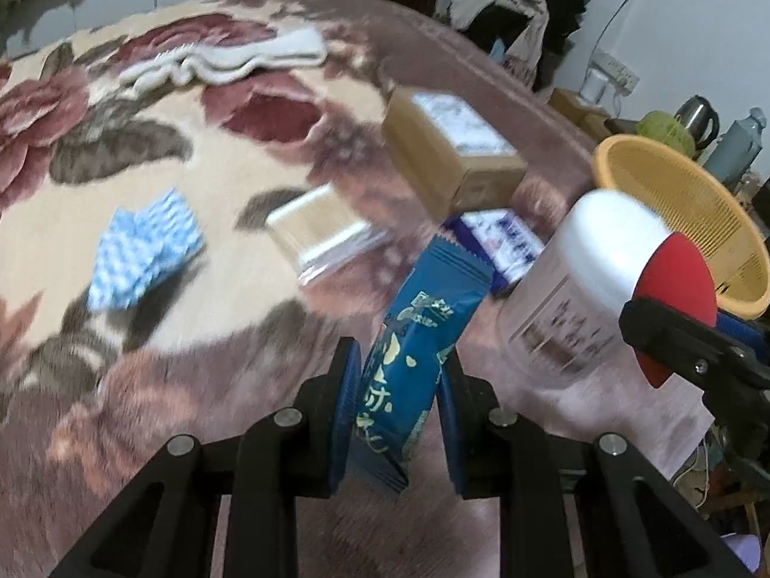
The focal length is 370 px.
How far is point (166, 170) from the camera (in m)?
0.34
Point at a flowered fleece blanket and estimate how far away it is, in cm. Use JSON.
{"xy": [213, 337], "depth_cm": 25.8}
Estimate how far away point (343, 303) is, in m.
0.29
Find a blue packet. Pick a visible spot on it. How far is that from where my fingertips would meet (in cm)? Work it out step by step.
Where the fingertips would meet: pixel (401, 354), depth: about 13.1 cm
Blue packet: pixel (450, 281), depth: about 10.1 cm
Ahead = object depth - fingertip depth = 10.1 - 13.1 = -3.0 cm
Right of the fingertips: about 1.4 cm
Down from the fingertips: about -2.9 cm
Distance = sqrt(ahead^2 + right^2 + down^2) = sqrt((-3.0)^2 + 1.4^2 + (-2.9)^2) = 4.4 cm
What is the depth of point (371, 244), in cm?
32.2
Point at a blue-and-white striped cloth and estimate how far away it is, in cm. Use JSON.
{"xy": [144, 246], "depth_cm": 24.2}
